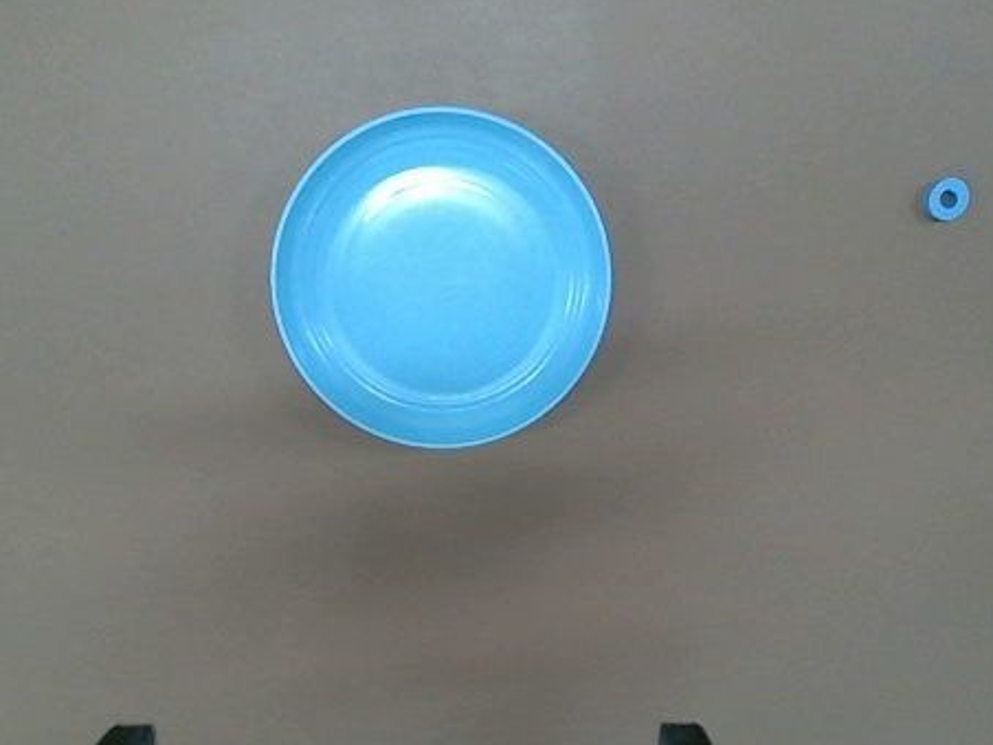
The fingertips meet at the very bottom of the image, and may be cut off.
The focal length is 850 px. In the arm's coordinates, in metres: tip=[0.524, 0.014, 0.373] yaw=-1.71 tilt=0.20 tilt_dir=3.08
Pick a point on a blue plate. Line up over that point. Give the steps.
Blue plate: pixel (442, 280)
Spot straight below the gripper: (437, 352)
Gap right in the image ≈ 0.005 m
Gap up in the image ≈ 0.043 m
Image right, in the arm's axes = (cos(yaw), sin(yaw)) = (cos(-1.71), sin(-1.71)) = (-0.139, -0.990)
Image up, in the arm's axes = (-sin(yaw), cos(yaw)) = (0.990, -0.139)
Move = gap right * image right + gap up * image up = 0.005 * (-0.139, -0.990) + 0.043 * (0.990, -0.139) = (0.042, -0.011) m
Target = tip + move = (0.524, 0.014) + (0.042, -0.011) = (0.566, 0.003) m
Length of the move = sqrt(0.042^2 + (-0.011)^2) = 0.043 m
Lined up already (within 0.02 m)? 0.043 >= 0.02, so no
